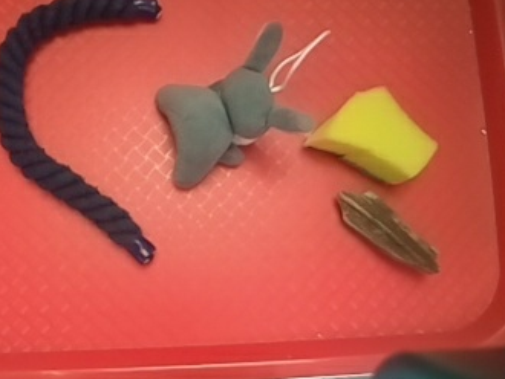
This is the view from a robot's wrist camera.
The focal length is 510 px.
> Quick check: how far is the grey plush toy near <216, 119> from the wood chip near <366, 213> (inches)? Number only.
3.9
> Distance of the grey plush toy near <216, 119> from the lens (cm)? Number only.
26.1
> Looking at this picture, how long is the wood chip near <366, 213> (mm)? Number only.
70
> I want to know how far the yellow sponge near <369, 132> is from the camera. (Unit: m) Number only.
0.268
